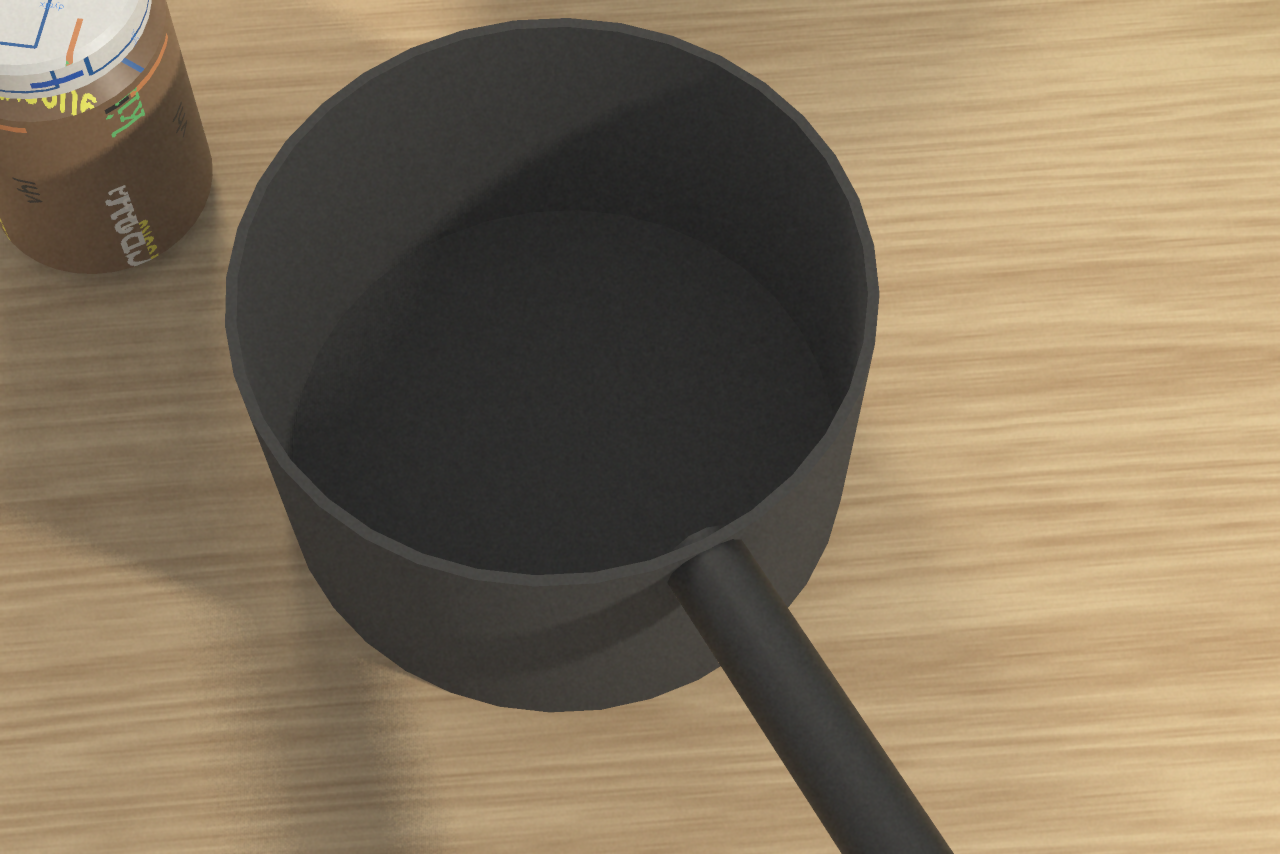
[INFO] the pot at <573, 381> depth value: 73.7 centimetres
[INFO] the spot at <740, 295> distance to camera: 74.9 centimetres
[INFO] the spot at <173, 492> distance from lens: 72.5 centimetres
